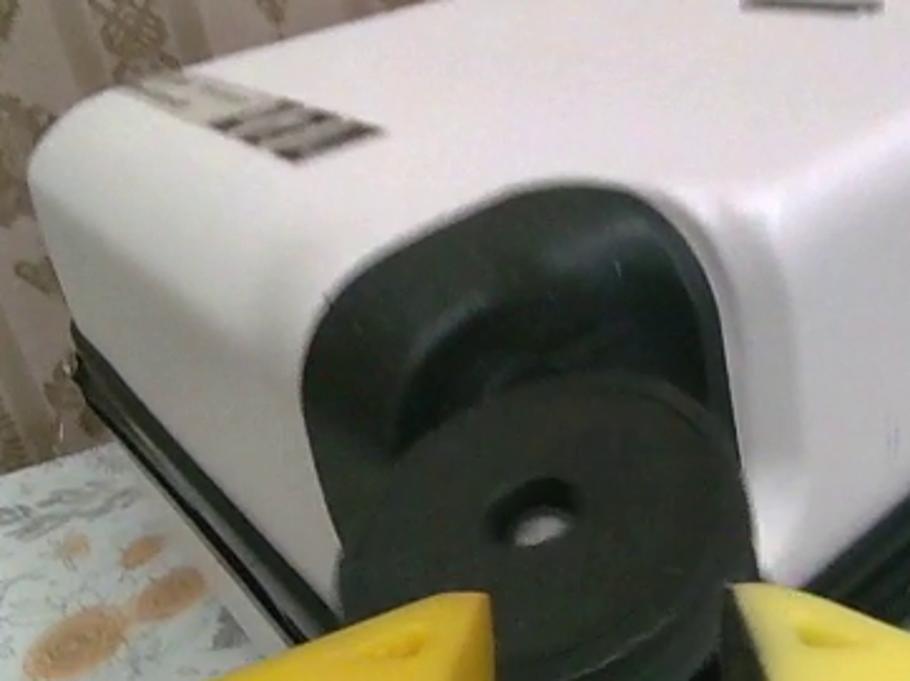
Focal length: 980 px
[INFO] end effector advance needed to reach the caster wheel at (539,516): 0.041 meters
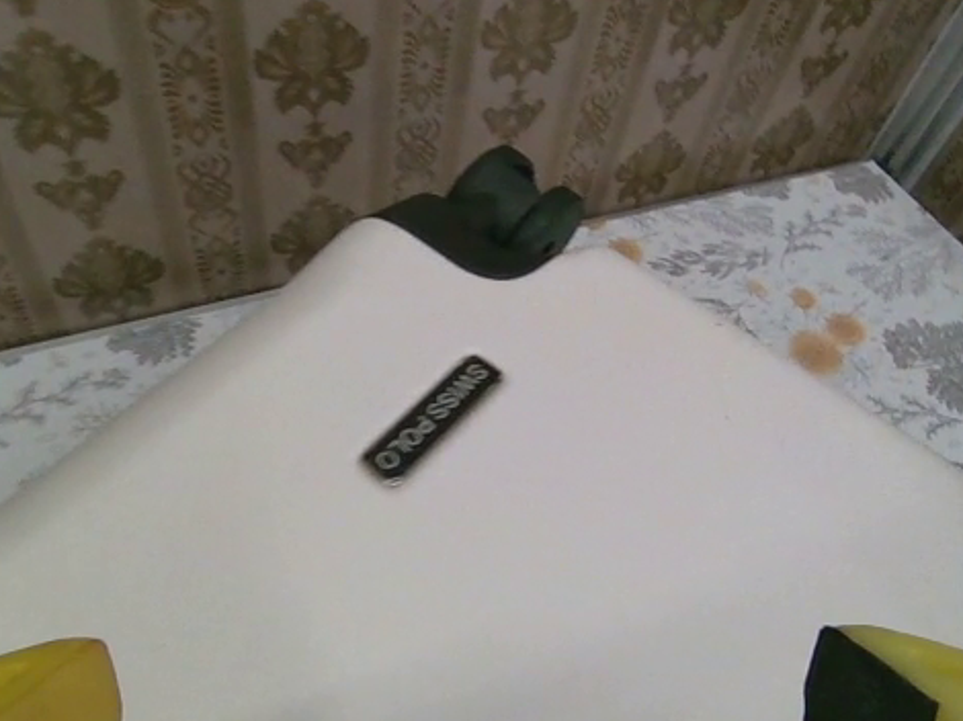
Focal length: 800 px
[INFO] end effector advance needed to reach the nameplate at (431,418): 0.144 meters
